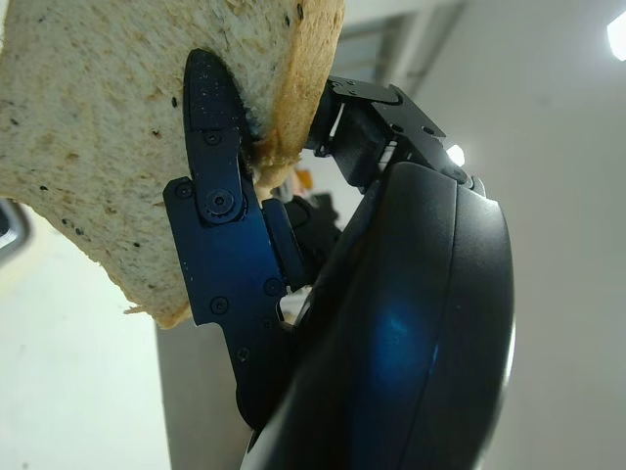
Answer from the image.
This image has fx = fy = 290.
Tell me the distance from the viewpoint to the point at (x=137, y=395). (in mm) Approximately 523 millimetres
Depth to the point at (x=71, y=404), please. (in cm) Approximately 39.4 centimetres
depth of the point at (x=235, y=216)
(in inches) Approximately 3.0 inches
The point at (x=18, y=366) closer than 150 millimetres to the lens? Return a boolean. False
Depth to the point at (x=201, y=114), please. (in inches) Approximately 3.2 inches
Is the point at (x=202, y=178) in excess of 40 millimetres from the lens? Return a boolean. True
